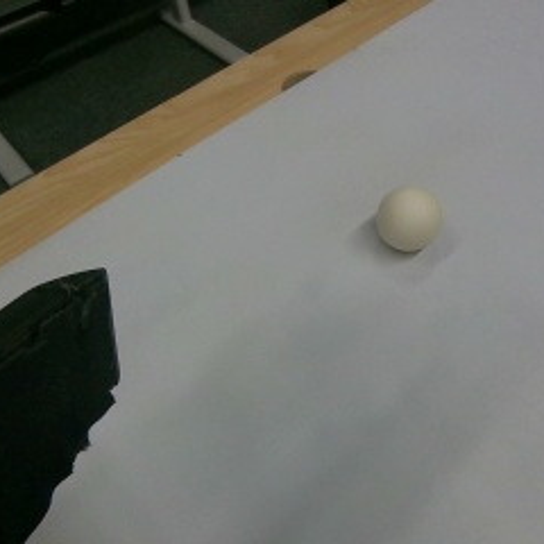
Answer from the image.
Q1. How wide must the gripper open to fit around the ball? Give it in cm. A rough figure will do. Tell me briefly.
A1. 4 centimeters

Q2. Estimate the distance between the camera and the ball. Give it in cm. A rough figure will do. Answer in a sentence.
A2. The ball sits about 29 centimeters away.

